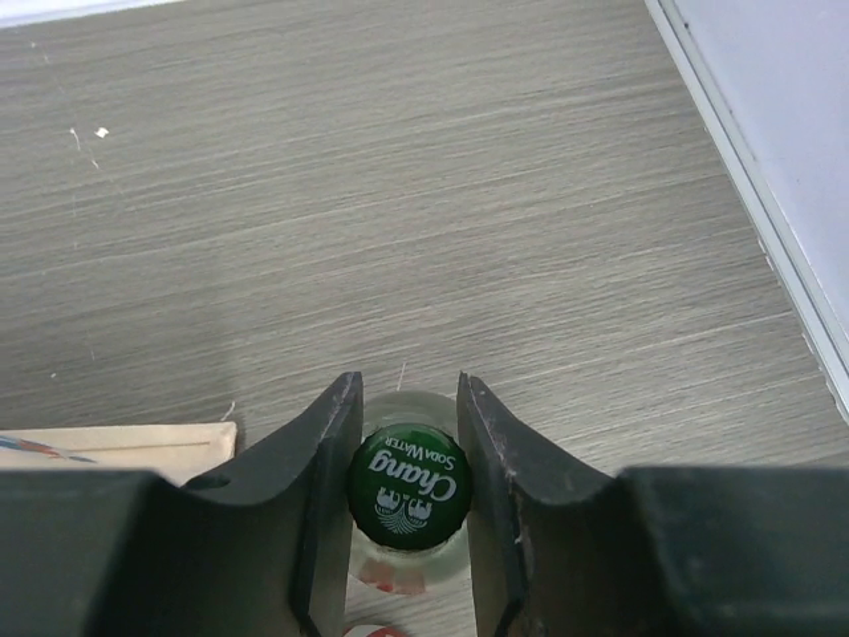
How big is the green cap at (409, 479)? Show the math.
Real span: about 2.4 cm
Endpoints: (409, 424), (409, 550)
Apparent span = 550 - 424 = 126 px
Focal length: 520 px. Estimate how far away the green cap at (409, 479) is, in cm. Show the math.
Distance from the camera = focal length * real span / apparent span = 520 * 2.4 / 126 = 9.9 cm
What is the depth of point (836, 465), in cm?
27.3
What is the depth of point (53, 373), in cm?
28.6
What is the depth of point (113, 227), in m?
0.315
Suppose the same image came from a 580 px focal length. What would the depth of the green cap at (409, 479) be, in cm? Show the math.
Distance from the camera = focal length * real span / apparent span = 580 * 2.4 / 126 = 11.0 cm
